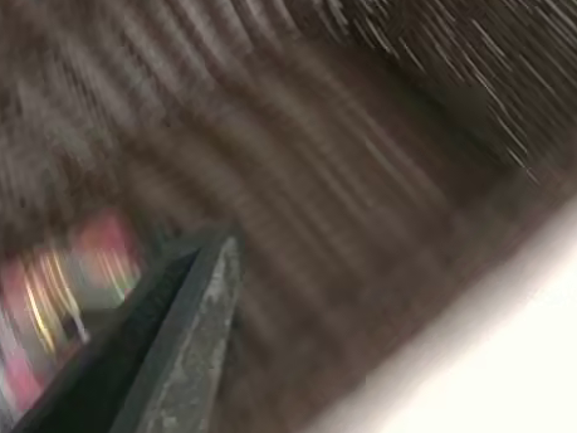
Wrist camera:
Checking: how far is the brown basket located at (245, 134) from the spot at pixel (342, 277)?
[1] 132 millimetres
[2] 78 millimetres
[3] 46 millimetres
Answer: 2
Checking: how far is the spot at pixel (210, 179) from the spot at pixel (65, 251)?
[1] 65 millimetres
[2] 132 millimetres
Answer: 1
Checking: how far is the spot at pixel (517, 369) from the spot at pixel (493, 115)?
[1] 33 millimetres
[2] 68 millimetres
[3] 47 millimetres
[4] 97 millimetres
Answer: 4
